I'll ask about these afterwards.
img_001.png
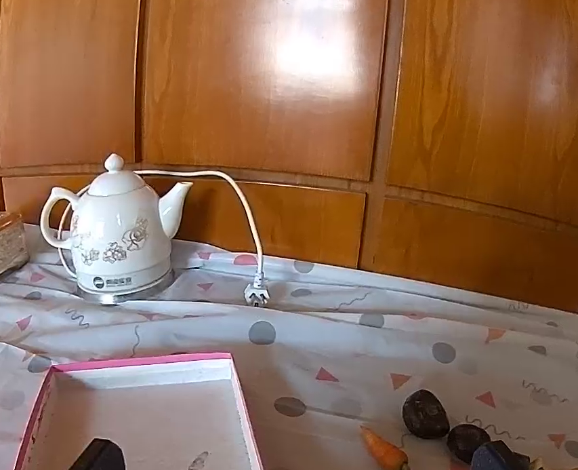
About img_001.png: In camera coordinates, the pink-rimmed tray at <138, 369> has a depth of 369 mm.
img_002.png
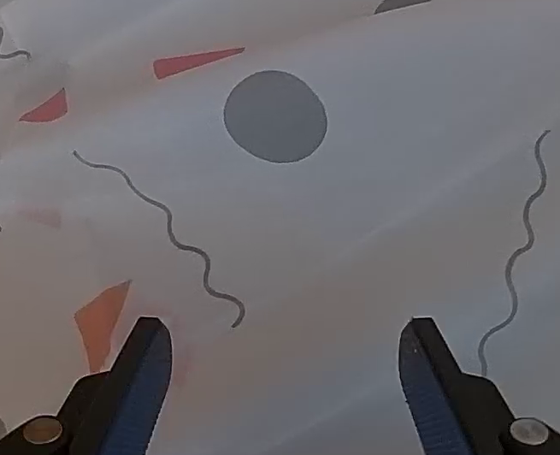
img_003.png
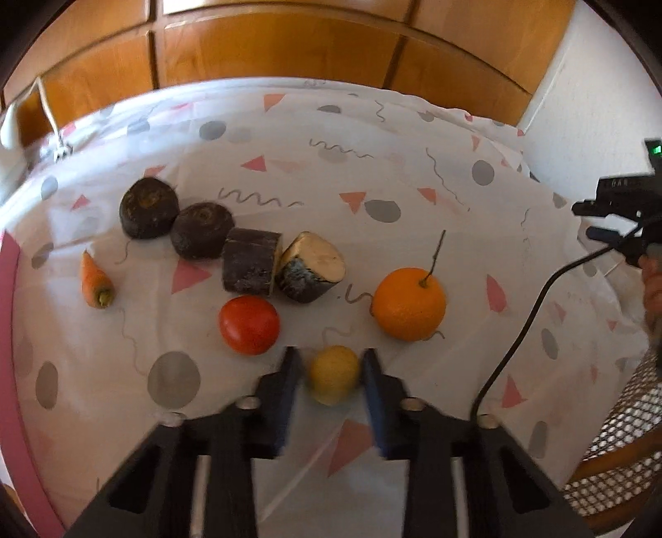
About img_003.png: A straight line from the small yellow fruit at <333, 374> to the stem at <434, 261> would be 118 mm long.
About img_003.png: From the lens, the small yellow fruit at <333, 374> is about 102 mm away.
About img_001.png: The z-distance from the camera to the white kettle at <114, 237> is 519 mm.
